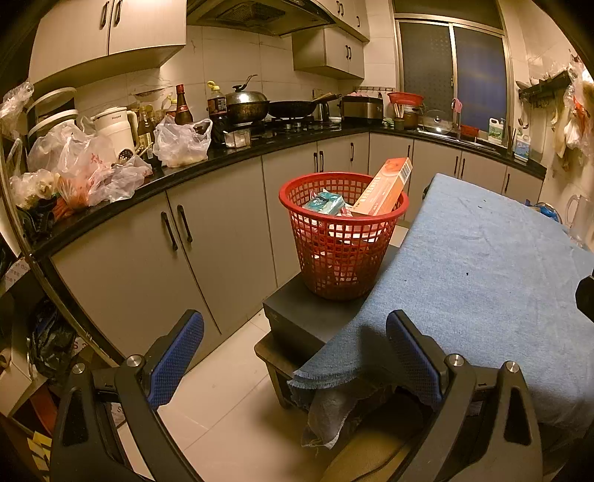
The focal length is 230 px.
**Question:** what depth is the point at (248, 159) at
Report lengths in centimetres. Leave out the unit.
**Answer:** 75.8

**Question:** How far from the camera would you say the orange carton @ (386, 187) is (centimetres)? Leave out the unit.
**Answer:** 33.0

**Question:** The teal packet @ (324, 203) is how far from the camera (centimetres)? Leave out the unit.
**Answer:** 34.9

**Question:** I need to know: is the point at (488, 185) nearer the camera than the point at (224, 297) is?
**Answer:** No.

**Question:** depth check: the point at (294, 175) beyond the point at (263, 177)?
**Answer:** Yes.

